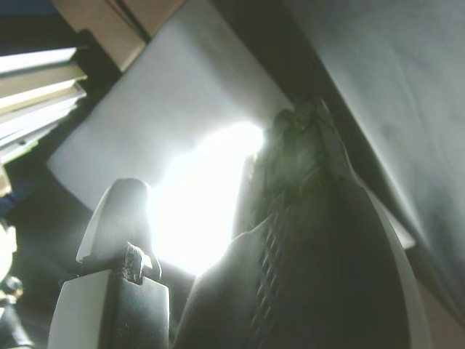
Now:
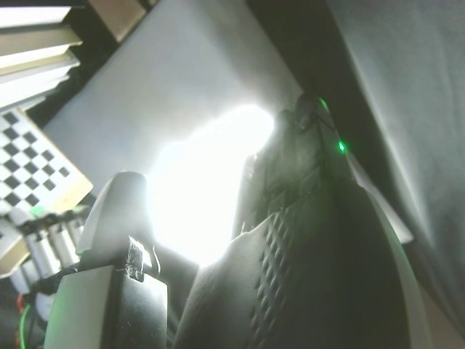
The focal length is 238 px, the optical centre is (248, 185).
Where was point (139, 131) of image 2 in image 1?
[141, 152]
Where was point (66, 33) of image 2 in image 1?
[73, 69]
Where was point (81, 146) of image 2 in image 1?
[89, 169]
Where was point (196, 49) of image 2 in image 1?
[190, 75]
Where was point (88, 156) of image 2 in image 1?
[95, 178]
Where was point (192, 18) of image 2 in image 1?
[184, 48]
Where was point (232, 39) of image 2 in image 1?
[222, 64]
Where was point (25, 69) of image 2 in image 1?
[37, 103]
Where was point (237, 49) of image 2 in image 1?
[227, 73]
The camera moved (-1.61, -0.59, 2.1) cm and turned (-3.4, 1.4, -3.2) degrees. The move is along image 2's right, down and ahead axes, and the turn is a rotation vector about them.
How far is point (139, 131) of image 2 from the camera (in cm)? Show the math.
Same point in image 1: (141, 152)
Lens distortion: small
Without the rotation = (141, 152) rotated by (3.4, -1.4, 3.2) degrees = (135, 131)
Parallax in x = 135 - 139 = -4 px, too small to triangulate
Estimated depth ~ 44.4 cm
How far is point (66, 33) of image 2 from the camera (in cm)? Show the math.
Same point in image 1: (73, 69)
Lens distortion: small
Without the rotation = (73, 69) rotated by (3.4, -1.4, 3.2) degrees = (65, 38)
Parallax in y = 38 - 33 = 5 px, too small to triangulate
Estimated depth ~ 24.9 cm
